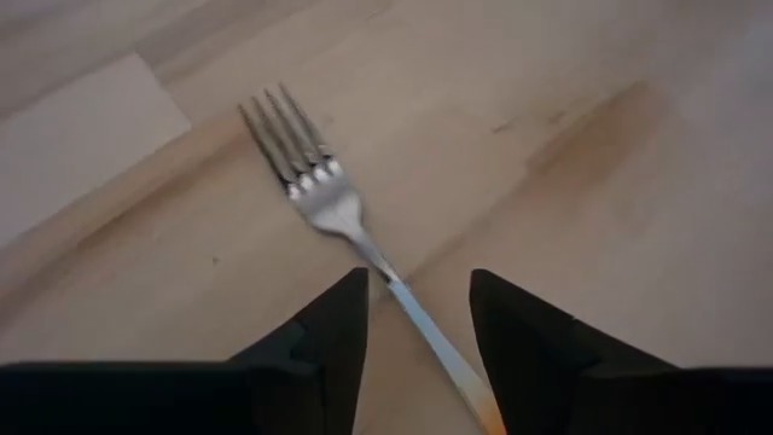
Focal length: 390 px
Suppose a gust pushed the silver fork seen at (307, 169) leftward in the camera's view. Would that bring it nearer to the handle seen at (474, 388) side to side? No.
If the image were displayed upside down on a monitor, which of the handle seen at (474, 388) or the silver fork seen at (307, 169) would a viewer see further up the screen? The handle.
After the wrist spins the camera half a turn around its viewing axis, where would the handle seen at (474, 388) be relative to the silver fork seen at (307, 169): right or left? Left.
